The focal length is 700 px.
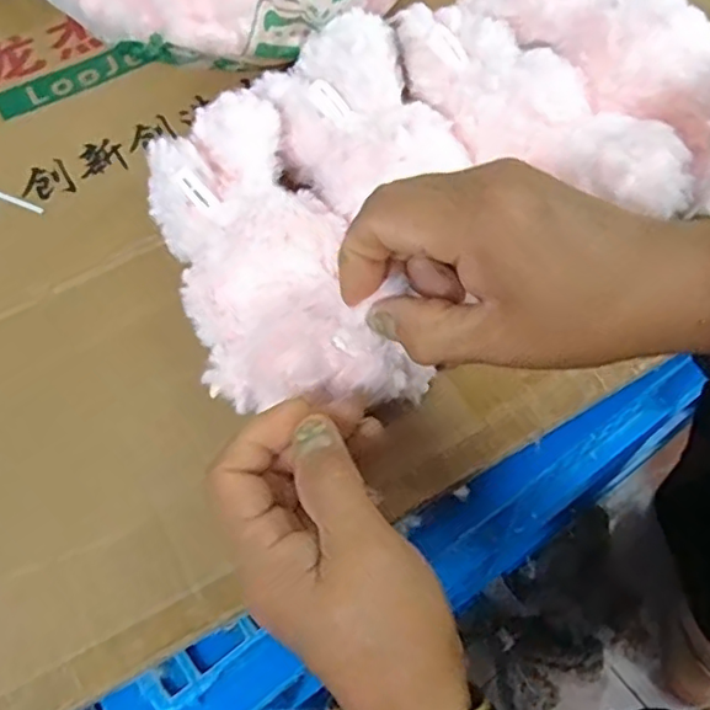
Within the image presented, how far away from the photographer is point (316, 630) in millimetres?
247

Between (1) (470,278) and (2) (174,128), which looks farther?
(2) (174,128)

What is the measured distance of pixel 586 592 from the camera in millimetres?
823

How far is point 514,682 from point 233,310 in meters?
0.644

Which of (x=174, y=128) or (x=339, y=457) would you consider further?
(x=174, y=128)

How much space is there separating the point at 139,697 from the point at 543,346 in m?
0.261

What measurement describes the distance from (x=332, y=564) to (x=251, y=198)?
20.7 cm

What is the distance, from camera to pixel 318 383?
1.051 ft

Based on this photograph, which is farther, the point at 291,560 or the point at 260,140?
the point at 260,140

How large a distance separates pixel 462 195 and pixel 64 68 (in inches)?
15.81

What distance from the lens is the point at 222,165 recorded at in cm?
41.2

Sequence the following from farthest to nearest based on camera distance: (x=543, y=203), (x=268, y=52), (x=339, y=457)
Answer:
(x=268, y=52)
(x=339, y=457)
(x=543, y=203)

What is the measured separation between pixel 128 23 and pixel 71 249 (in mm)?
162

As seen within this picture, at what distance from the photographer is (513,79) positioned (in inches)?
15.48

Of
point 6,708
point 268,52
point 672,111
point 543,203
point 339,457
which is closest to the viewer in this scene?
point 543,203

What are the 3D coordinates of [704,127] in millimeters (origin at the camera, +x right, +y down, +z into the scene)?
(188, -123, 377)

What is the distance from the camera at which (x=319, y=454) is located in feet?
0.874

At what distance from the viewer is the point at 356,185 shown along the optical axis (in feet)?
1.243

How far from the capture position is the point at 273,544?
25.5cm

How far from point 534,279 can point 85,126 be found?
38.2 centimetres

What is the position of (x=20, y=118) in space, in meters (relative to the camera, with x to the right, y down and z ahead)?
(-0.237, -0.167, 0.493)

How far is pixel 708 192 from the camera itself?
0.395 m

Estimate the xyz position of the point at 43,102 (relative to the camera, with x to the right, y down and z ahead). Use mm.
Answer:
(-224, -181, 502)
